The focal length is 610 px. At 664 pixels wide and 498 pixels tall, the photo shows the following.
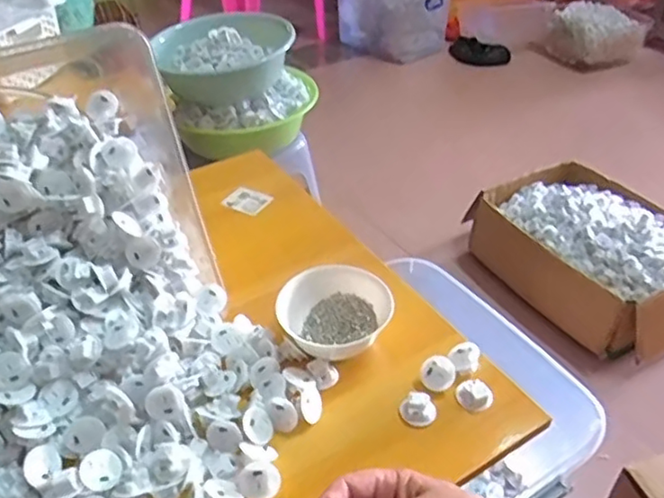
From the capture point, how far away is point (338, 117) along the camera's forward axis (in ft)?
6.706

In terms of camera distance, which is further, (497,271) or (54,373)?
(497,271)

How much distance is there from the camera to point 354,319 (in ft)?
2.114

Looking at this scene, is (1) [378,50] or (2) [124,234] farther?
(1) [378,50]

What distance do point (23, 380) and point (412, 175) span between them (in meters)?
1.589

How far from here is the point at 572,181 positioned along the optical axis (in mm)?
1371

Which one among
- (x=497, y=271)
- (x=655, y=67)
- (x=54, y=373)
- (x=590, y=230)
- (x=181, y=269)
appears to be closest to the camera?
(x=54, y=373)

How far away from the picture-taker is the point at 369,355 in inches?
24.59

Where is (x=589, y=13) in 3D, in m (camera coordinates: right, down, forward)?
(0.798, -0.731, 1.899)

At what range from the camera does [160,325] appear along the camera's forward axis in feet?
1.901

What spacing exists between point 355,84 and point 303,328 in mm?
1584

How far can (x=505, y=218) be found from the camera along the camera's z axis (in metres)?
1.317

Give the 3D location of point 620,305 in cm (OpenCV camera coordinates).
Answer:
(51.9, 10.1, 110.5)

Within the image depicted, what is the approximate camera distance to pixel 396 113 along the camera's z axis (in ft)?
6.918

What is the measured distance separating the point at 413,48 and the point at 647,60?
0.745m

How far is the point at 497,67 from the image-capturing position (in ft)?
6.803

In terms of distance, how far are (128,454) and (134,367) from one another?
0.255ft

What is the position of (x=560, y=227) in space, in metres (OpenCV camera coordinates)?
(0.467, -0.043, 1.256)

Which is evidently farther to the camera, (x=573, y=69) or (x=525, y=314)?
(x=573, y=69)

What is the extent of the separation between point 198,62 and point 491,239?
0.718 metres

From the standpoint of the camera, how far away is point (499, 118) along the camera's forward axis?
211.8 cm

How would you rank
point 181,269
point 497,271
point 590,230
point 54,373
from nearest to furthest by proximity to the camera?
1. point 54,373
2. point 181,269
3. point 590,230
4. point 497,271

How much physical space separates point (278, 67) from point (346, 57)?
0.975 m
